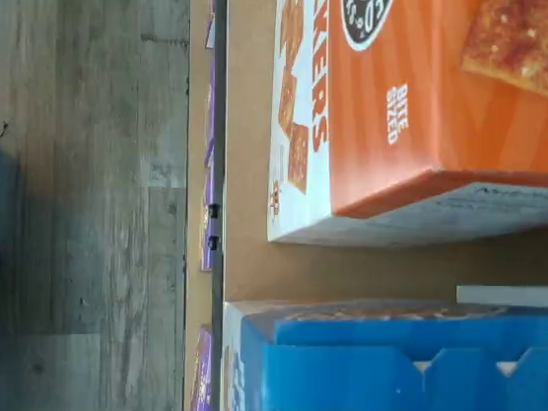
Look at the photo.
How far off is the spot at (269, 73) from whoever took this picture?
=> 33.4cm
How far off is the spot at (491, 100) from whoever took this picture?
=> 12.0cm
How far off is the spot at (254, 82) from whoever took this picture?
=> 33.2cm
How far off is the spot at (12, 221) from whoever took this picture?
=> 97.2cm
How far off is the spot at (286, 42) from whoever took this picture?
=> 28.4cm
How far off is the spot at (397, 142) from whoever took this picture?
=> 13.9cm
